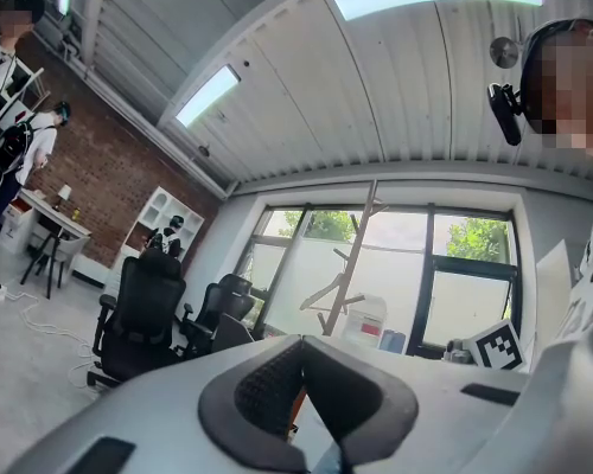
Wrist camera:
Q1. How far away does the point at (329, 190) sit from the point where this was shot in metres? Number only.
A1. 2.36

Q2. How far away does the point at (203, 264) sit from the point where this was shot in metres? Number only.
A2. 3.04

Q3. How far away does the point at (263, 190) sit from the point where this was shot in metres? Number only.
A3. 3.18

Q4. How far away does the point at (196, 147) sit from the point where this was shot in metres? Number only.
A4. 2.96

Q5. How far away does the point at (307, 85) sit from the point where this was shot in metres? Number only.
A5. 1.49

